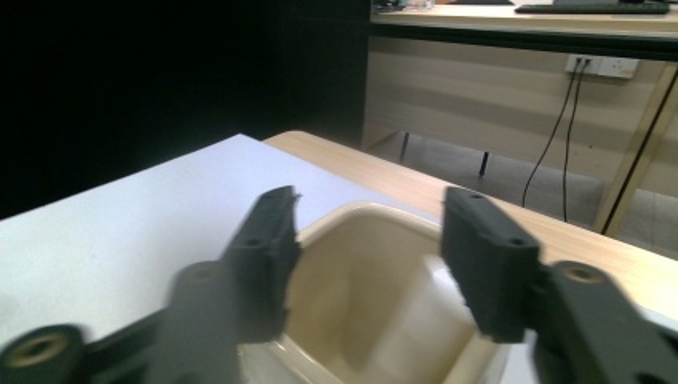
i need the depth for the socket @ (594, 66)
About 104.9 cm
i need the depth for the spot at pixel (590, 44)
About 75.6 cm
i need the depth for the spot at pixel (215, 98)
About 71.4 cm
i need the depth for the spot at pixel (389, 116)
About 164.8 cm
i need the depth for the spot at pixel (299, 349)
About 7.9 cm
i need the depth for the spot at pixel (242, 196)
About 37.0 cm
